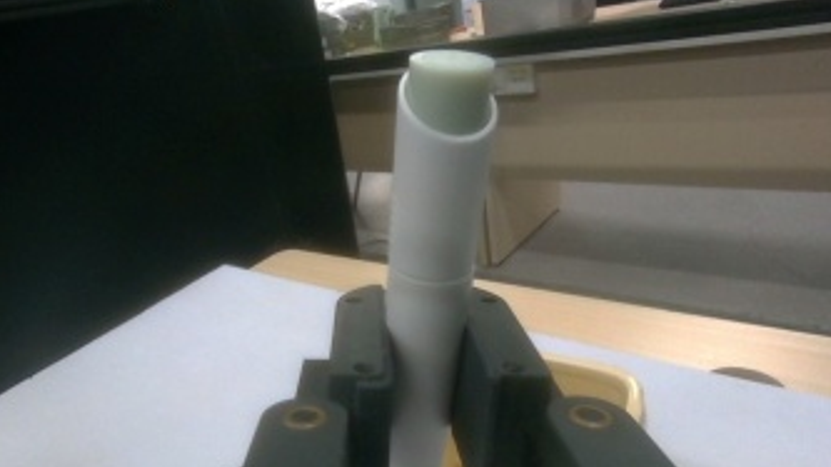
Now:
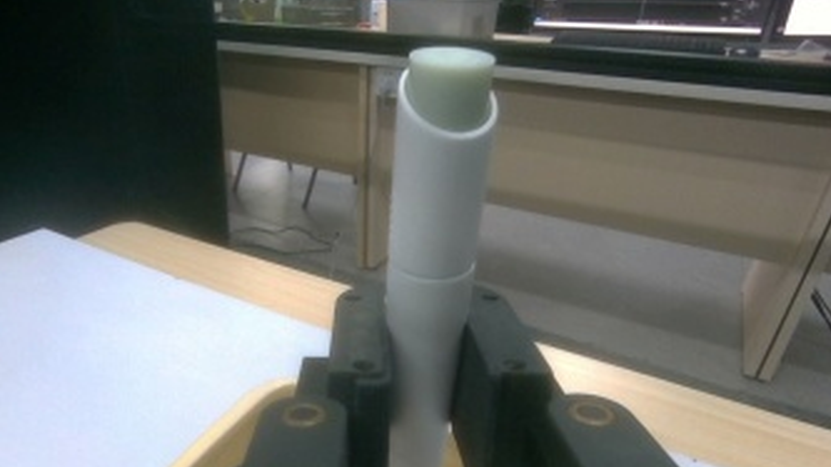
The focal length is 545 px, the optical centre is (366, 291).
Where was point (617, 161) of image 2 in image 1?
[752, 115]
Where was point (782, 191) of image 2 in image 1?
out of view
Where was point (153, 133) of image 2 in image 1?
[283, 168]
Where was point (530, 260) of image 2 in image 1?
[665, 235]
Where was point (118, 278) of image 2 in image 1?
[290, 297]
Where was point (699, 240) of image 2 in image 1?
out of view
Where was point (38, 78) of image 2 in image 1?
[189, 139]
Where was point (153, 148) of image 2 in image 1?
[284, 182]
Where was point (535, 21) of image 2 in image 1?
out of view
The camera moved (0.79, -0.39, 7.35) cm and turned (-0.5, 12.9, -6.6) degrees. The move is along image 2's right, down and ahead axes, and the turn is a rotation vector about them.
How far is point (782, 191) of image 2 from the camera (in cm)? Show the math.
Match in image 1: out of view, so can't triangulate
Estimated depth ≈ 130.3 cm
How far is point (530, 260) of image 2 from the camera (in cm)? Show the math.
Match in image 1: (665, 235)
Lens distortion: small
Without the rotation = (665, 235) rotated by (0.5, -12.9, 6.6) degrees = (525, 260)
Shift in x = 525 − 530 = -5 px, too small to triangulate
Estimated depth ≈ 219.4 cm
